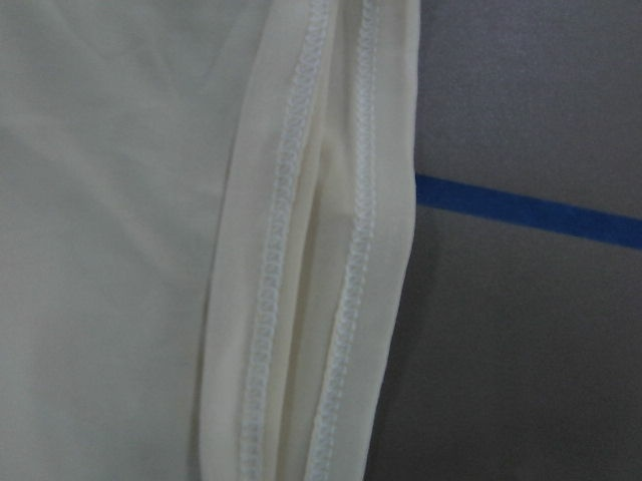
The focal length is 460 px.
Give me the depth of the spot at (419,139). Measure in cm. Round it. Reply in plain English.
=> In camera coordinates, the spot at (419,139) has a depth of 15 cm.
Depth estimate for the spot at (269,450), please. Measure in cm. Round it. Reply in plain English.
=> The spot at (269,450) appears at a camera distance of 14 cm.
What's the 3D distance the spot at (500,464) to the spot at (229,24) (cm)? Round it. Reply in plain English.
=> Measured point to point, the spot at (500,464) and the spot at (229,24) are 17 cm apart.
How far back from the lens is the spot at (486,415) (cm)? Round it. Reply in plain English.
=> The spot at (486,415) appears at a camera distance of 15 cm.
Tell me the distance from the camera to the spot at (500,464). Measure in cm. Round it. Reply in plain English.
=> The camera sees the spot at (500,464) at a depth of 14 cm.
